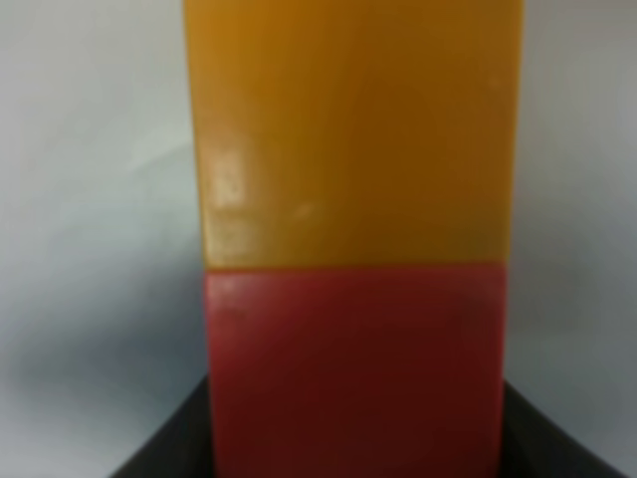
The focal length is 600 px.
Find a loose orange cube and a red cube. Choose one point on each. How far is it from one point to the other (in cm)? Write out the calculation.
Loose orange cube: at (354, 128), depth ≈ 7.7 cm
Red cube: at (356, 368), depth ≈ 8.5 cm
Difference across the image ≈ 3.2 cm
Depth difference = 8.5 - 7.7 = 0.8 cm
Total distance = √(difference across the image² + depth difference²) = √(3.2² + 0.8²) = 3.3 cm
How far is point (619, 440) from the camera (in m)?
0.09
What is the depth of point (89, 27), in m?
0.10
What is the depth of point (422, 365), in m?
0.09
